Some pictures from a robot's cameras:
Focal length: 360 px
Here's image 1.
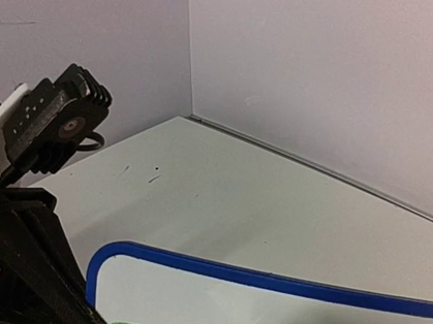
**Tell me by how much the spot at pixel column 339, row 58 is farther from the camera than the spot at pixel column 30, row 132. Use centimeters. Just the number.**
37.5

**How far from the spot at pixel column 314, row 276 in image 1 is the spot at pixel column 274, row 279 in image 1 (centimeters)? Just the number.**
27.7

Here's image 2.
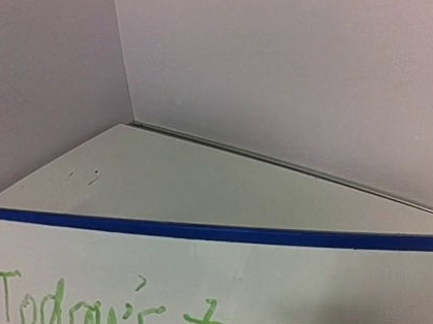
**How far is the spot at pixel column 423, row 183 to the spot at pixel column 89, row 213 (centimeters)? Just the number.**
50.8

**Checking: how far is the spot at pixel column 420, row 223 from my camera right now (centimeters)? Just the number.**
42.3

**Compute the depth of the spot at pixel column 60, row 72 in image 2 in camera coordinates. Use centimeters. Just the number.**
67.2

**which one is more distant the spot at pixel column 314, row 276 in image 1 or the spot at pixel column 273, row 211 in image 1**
spot at pixel column 273, row 211 in image 1

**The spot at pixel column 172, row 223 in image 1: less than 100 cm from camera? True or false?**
True

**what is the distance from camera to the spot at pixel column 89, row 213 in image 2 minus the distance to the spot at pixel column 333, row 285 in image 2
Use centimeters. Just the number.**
37.9

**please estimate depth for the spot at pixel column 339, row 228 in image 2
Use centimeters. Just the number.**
43.4

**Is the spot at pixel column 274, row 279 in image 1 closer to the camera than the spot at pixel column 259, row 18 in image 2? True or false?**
True

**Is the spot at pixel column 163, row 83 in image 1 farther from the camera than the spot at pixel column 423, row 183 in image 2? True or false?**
True

